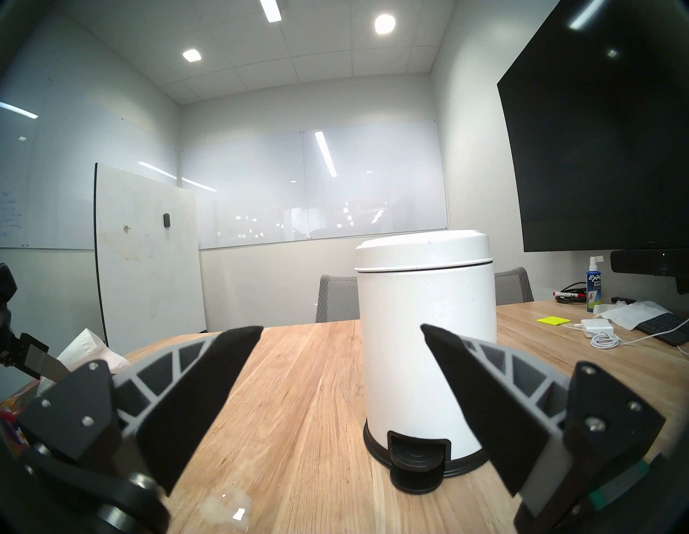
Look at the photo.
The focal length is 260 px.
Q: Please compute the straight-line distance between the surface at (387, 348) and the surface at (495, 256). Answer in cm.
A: They're about 191.9 cm apart.
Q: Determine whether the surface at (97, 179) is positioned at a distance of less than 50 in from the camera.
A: no
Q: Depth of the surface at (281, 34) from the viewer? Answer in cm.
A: 211.4 cm, roughly.
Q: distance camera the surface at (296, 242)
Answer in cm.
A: That's 287.5 cm.
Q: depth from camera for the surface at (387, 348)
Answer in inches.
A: Estimated at 11.0 in.
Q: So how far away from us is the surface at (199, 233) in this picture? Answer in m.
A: Roughly 2.957 m from the viewpoint.
